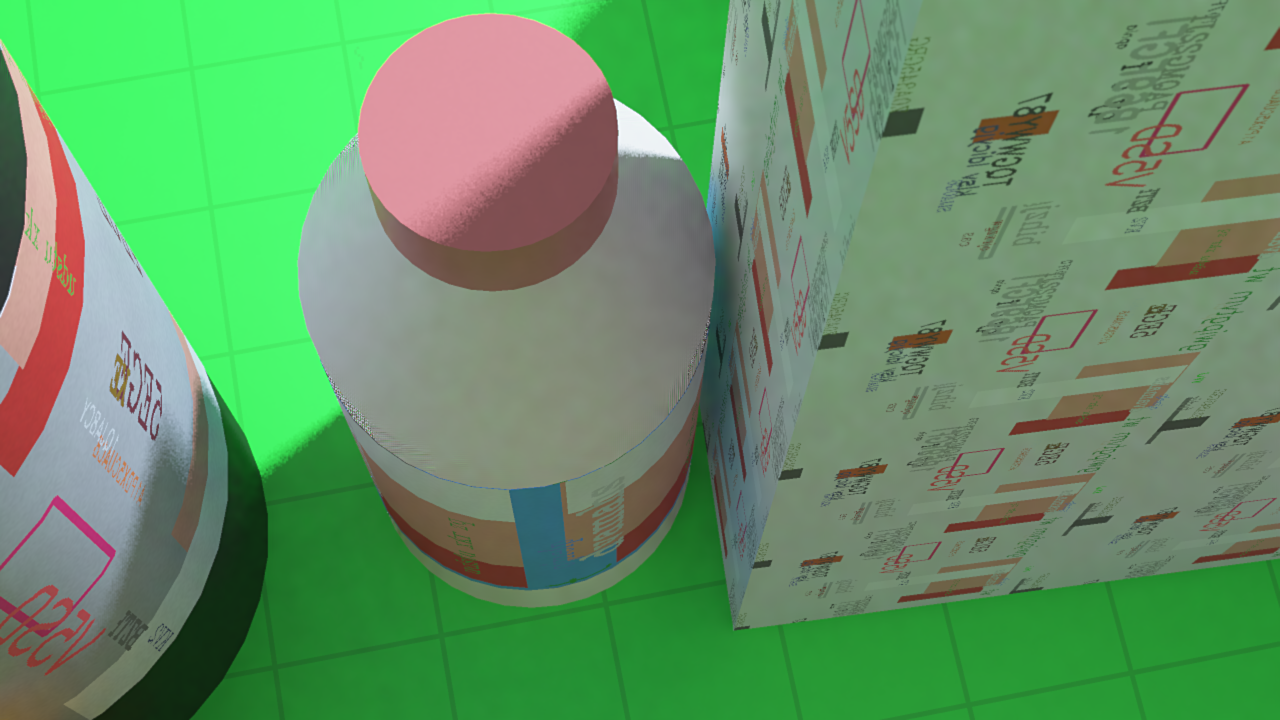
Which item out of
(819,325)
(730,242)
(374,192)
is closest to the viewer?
(819,325)

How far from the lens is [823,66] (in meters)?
0.181

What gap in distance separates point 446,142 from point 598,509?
8.3cm

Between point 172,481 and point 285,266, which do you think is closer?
point 172,481

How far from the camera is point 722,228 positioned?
0.287m

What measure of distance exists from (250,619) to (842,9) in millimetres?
215

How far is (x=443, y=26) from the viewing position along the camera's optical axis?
0.777ft

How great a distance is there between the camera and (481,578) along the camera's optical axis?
337 millimetres

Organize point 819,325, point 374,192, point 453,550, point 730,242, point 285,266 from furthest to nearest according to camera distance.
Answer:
point 285,266
point 453,550
point 730,242
point 374,192
point 819,325

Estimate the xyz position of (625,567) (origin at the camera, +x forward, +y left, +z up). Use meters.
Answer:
(0.349, 0.002, -0.036)

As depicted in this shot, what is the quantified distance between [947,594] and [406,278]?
0.139 m

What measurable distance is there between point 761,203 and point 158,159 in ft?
0.583

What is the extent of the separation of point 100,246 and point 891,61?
127mm

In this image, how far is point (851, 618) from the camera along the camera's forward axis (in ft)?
1.164

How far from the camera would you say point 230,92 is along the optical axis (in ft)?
1.263

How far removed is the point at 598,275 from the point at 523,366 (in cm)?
1.5

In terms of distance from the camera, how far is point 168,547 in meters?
0.289

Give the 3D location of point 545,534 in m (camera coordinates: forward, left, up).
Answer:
(0.303, 0.014, -0.026)

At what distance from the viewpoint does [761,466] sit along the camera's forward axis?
275 mm

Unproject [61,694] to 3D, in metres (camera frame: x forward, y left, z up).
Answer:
(0.288, 0.082, -0.048)

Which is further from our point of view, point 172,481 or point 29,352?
point 172,481

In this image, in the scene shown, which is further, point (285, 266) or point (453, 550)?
point (285, 266)

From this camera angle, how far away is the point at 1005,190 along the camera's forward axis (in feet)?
0.563
